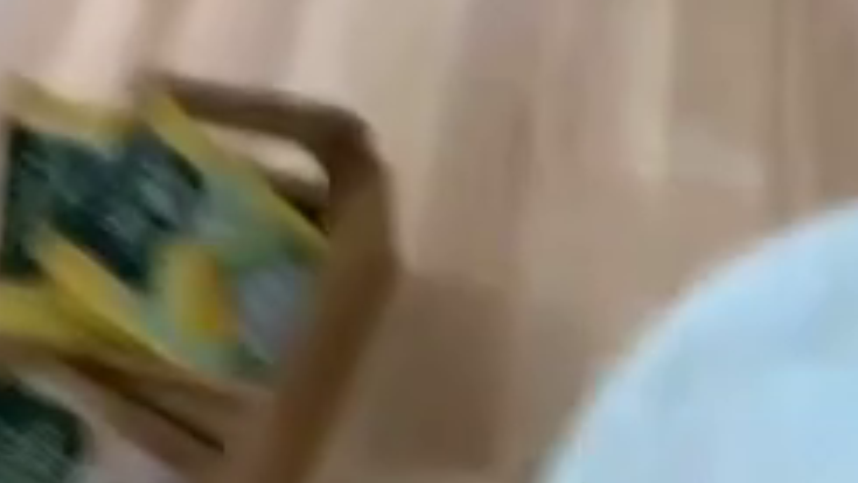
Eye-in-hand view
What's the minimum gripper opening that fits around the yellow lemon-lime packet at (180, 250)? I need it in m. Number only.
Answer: 0.063
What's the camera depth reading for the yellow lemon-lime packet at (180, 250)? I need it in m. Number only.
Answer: 0.303
